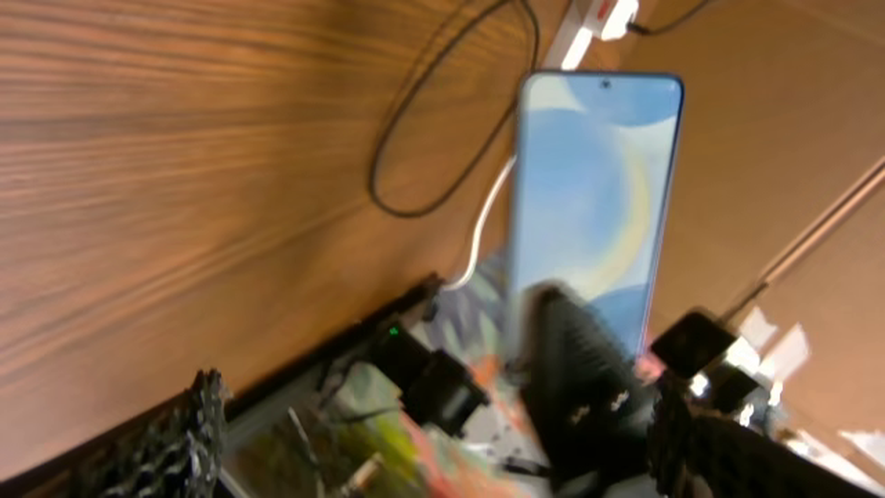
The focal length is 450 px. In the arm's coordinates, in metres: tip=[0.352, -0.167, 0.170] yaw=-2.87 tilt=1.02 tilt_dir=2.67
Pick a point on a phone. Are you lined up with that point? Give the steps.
Phone: at (598, 116)
Where the gripper would land, going straight down: (28, 44)
Offset right in the picture ≈ 0.146 m
Offset up in the picture ≈ -0.046 m
Picture right, in the arm's axes = (cos(yaw), sin(yaw)) = (cos(-2.87), sin(-2.87)) = (-0.963, -0.268)
Picture up, in the arm's axes = (-sin(yaw), cos(yaw)) = (0.268, -0.963)
Move = offset right · picture right + offset up · picture up = 0.146 · (-0.963, -0.268) + (-0.046) · (0.268, -0.963) = (-0.153, 0.005) m
Target = tip + move = (0.352, -0.167) + (-0.153, 0.005) = (0.199, -0.162) m
Length of the move = √((-0.153)² + 0.005²) = 0.153 m
Lined up (within 0.02 m)? 0.153 ≥ 0.02, so no
